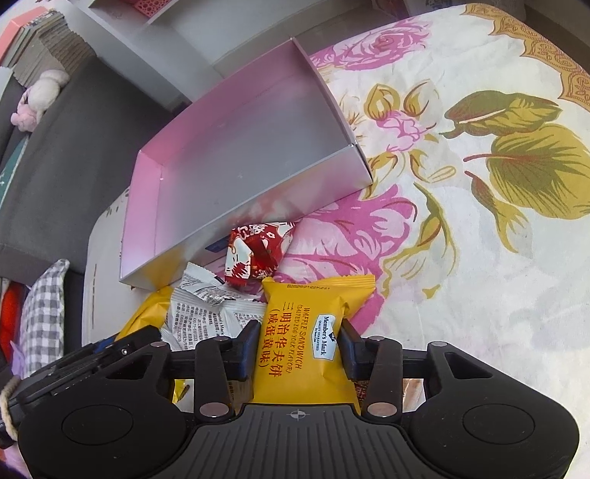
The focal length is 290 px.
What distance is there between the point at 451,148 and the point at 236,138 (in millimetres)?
221

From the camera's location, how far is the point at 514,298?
0.13 meters

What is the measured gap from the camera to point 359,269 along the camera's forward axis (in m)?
0.18

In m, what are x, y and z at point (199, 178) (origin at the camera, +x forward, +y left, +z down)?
(0.309, 0.109, -0.070)

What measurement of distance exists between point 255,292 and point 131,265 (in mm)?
157

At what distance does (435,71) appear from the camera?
210 mm

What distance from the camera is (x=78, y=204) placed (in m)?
0.53

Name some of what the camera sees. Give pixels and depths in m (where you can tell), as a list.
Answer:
- checked cushion (45, 310)
- red packet (256, 253): 0.193 m
- yellow waffle sandwich packet (310, 330): 0.110 m
- grey sofa (68, 145): 0.538 m

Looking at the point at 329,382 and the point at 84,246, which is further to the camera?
the point at 84,246

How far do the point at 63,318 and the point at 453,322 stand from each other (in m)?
0.57

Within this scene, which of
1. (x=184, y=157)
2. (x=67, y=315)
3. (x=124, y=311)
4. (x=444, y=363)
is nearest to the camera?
(x=444, y=363)

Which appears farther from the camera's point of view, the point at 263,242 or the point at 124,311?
the point at 124,311

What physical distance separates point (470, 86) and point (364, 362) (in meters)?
0.24

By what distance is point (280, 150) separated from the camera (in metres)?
0.26

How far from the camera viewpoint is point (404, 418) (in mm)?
52

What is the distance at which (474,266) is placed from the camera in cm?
14.8

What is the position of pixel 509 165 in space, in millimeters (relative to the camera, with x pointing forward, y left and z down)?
(155, -149, -55)

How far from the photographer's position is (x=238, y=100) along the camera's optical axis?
31.6 centimetres
